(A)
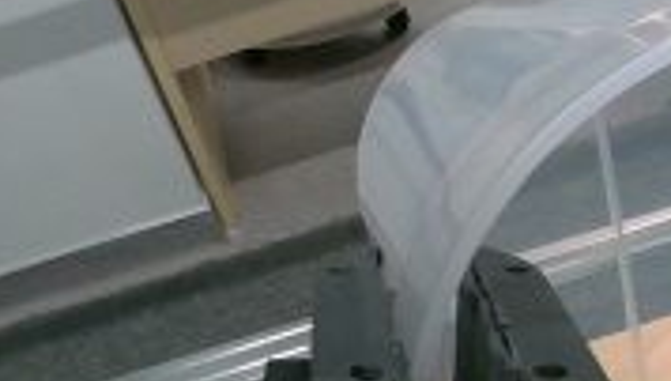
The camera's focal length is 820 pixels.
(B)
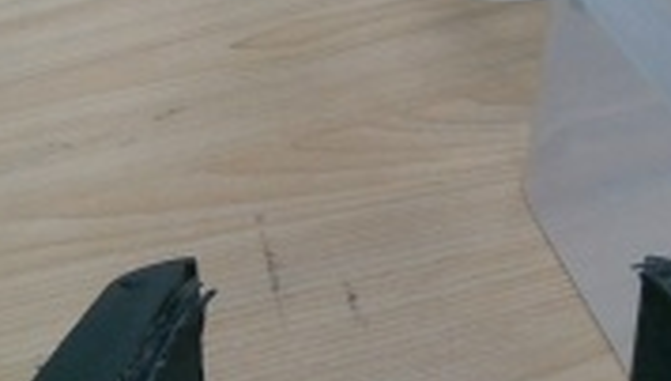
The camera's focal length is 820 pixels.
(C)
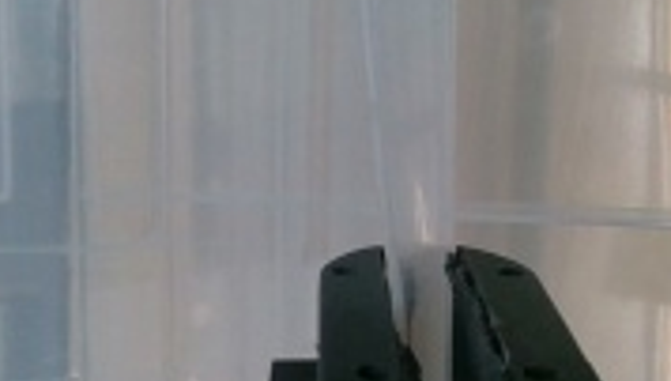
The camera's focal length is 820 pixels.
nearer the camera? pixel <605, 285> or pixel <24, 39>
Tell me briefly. Comparing how far pixel <605, 285> and pixel <24, 39> are from the camera, the nearer is pixel <24, 39>.
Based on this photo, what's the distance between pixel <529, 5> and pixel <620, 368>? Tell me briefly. The distance from pixel <529, 5> to pixel <620, 368> is 0.4 ft.
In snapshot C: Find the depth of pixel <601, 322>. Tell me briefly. Along the camera's viewing axis, pixel <601, 322> is 0.9 ft out.
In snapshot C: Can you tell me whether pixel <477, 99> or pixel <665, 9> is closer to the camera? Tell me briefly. From the camera's viewpoint, the closer of pixel <477, 99> and pixel <665, 9> is pixel <665, 9>.
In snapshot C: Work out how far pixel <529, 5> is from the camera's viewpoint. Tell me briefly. The z-distance from the camera to pixel <529, 5> is 1.0 ft.
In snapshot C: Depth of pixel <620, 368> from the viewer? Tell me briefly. Looking through the camera, pixel <620, 368> is about 0.9 ft away.
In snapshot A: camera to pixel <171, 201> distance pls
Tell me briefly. The distance from the camera to pixel <171, 201> is 4.6 ft.
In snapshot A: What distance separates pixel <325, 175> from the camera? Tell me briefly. The estimated depth of pixel <325, 175> from the camera is 5.1 ft.
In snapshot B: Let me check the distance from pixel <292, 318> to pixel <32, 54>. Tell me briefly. The actual distance between pixel <292, 318> and pixel <32, 54> is close to 0.5 ft.
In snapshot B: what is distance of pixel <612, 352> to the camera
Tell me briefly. The depth of pixel <612, 352> is 0.7 ft.
